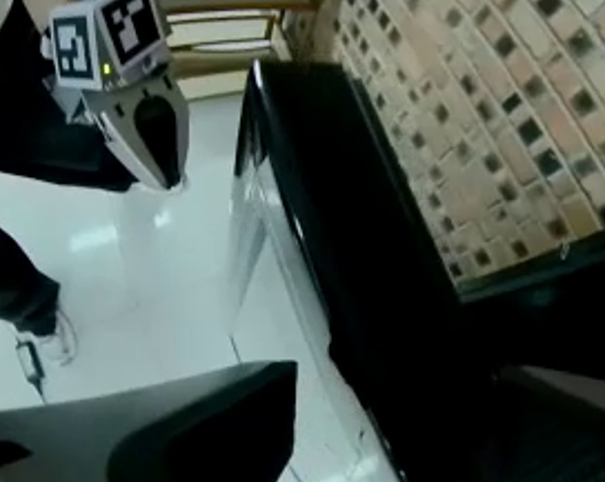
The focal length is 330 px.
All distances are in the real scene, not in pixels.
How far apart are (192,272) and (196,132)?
1.673 feet

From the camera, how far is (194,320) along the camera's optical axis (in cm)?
107.1

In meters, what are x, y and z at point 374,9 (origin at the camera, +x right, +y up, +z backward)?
(0.168, 0.646, -0.800)

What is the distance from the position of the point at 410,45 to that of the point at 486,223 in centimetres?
49.4

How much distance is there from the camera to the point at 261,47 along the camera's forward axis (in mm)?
1370

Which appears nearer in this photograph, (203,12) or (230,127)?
(203,12)

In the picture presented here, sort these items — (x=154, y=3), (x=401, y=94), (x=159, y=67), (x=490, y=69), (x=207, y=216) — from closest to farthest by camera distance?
(x=154, y=3), (x=159, y=67), (x=490, y=69), (x=401, y=94), (x=207, y=216)

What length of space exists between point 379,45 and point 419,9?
0.620ft

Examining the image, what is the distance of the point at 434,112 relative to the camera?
74.1cm

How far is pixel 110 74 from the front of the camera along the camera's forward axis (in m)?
0.242

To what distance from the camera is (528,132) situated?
0.525 metres

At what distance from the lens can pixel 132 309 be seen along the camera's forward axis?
3.447 feet

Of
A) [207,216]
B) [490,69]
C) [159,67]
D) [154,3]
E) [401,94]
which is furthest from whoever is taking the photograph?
[207,216]

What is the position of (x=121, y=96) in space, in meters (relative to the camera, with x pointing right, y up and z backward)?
(-0.166, 0.120, -0.282)

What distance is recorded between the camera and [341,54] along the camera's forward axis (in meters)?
1.023

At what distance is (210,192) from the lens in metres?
1.200

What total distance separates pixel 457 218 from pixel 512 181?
0.702 ft

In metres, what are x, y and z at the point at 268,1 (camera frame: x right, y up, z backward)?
(-0.152, 0.753, -0.949)

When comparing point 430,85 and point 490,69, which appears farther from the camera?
point 430,85

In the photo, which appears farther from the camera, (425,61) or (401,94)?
(401,94)

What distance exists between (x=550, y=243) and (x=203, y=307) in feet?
3.231

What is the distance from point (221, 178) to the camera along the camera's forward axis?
4.009 ft

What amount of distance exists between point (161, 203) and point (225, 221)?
0.224m
